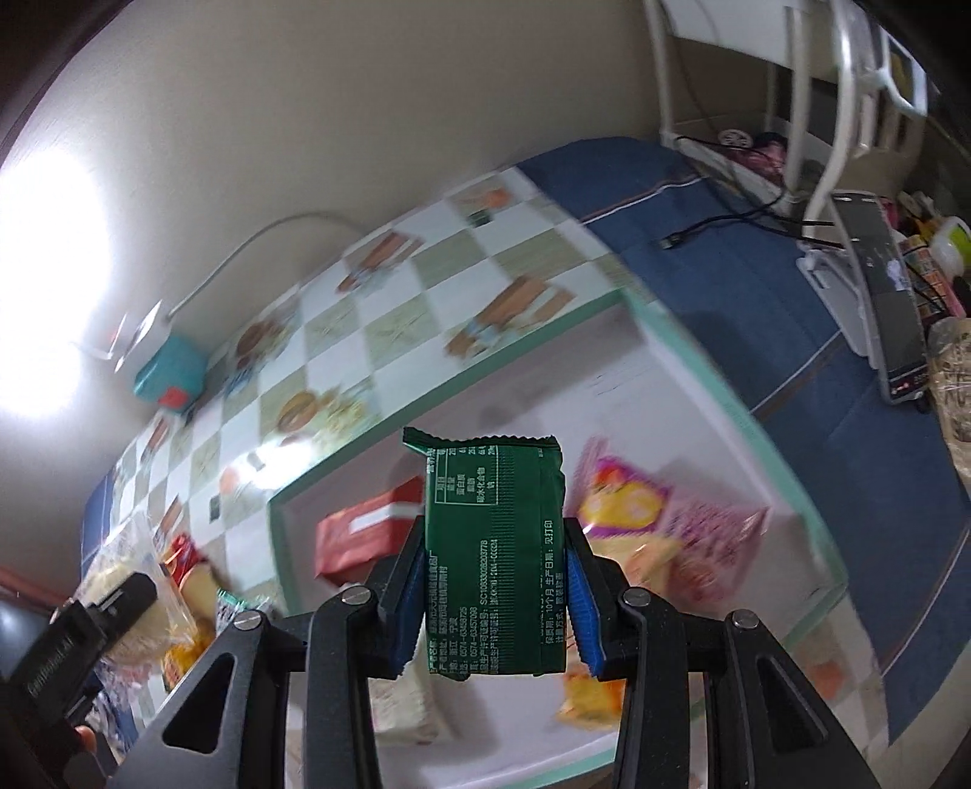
- Tell me if the dark green packet is wider than 2 centimeters. Return JSON.
- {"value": true}
